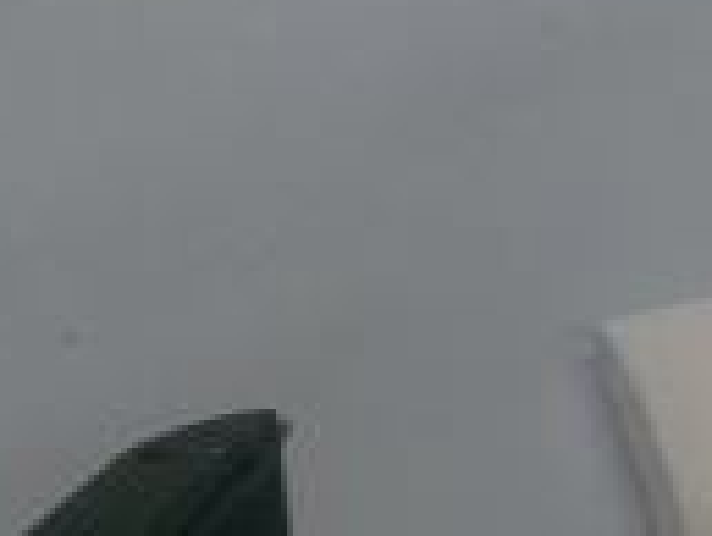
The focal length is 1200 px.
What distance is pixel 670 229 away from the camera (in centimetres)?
15.3

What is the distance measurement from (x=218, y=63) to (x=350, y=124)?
0.88 inches

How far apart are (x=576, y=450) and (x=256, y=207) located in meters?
0.06

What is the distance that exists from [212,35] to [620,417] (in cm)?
8.4

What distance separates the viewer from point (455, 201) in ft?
0.53

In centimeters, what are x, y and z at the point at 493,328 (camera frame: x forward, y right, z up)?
(14.9, 1.7, -0.7)

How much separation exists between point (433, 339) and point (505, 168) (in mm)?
28

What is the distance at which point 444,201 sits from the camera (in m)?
0.16

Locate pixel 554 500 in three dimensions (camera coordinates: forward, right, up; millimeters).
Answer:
(134, 22, -26)

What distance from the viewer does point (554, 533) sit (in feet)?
0.43

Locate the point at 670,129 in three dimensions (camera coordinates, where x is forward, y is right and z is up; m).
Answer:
(0.163, 0.043, 0.019)

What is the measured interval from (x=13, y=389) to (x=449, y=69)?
71mm

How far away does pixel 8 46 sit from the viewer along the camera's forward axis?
18.9 cm

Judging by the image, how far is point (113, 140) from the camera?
17.5 cm

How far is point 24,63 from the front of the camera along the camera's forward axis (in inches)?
7.34

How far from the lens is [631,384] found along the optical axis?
138 millimetres

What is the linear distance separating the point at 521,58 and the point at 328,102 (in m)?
0.03

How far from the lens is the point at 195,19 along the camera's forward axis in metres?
0.19
